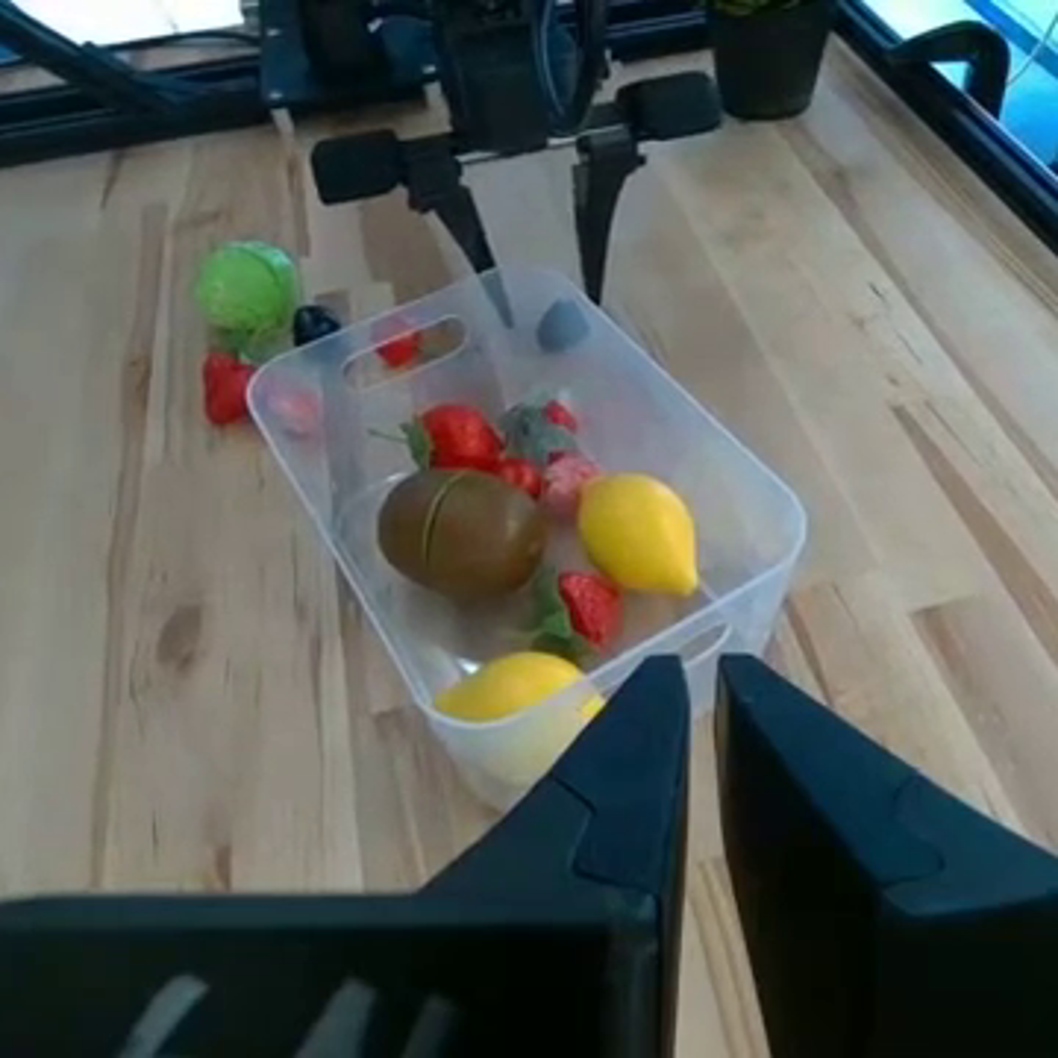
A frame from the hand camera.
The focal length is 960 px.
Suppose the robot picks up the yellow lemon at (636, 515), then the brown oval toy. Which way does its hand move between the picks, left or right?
left
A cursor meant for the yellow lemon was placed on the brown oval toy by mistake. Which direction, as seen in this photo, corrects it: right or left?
right
